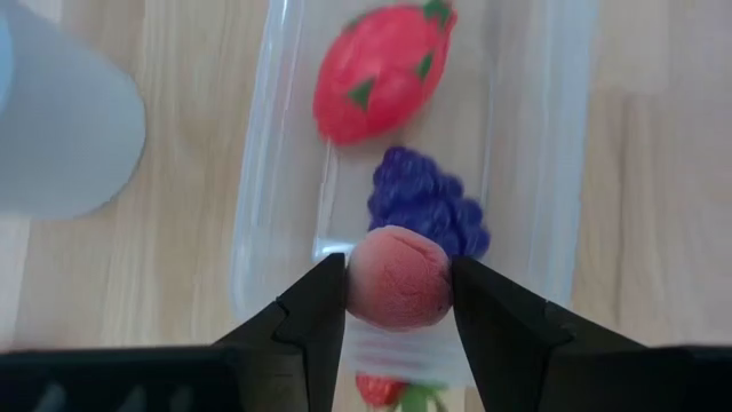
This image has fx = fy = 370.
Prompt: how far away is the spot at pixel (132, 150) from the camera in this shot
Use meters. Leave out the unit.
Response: 0.192

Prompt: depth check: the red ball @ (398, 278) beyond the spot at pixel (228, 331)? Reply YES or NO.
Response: NO

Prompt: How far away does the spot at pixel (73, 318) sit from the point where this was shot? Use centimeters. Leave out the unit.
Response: 19.2

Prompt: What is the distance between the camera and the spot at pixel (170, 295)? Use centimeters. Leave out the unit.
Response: 19.0

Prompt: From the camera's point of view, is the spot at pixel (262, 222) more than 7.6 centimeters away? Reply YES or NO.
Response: YES

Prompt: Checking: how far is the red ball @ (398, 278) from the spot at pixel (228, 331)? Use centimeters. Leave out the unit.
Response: 12.7

